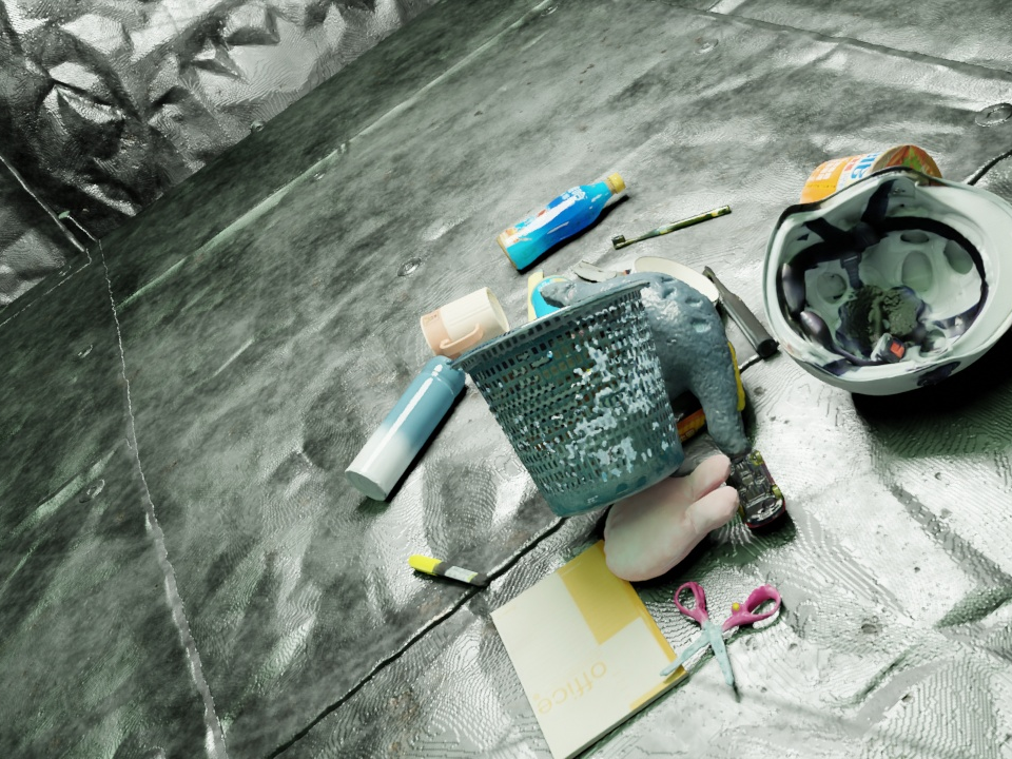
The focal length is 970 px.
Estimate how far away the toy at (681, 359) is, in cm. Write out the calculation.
Opposite edges: (551, 281), (751, 450)
Actual span across the view ≈ 30.2 cm
Apparent span = √((751 − 551)² + (450 − 281)²) = 262 px
Distance from the camera = focal length × actual span / apparent span = 970 × 30.2 / 262 = 111.8 cm
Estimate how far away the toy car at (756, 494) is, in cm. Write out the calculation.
Opposite edges: (737, 458), (771, 522)
Actual span across the view ≈ 7.4 cm
Apparent span = √((771 − 737)² + (522 − 458)²) = 72 px
Distance from the camera = focal length × actual span / apparent span = 970 × 7.4 / 72 = 99.7 cm
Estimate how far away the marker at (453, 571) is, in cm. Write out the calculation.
Opposite edges: (408, 560), (489, 582)
Actual span across the view ≈ 9.6 cm
Apparent span = √((489 − 408)² + (582 − 560)²) = 84 px
Distance from the camera = focal length × actual span / apparent span = 970 × 9.6 / 84 = 110.9 cm
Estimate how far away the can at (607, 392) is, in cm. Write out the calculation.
Opposite edges: (589, 350), (626, 414)
Actual span across the view ≈ 9.0 cm
Apparent span = √((626 − 589)² + (414 − 350)²) = 74 px
Distance from the camera = focal length × actual span / apparent span = 970 × 9.0 / 74 = 118.0 cm
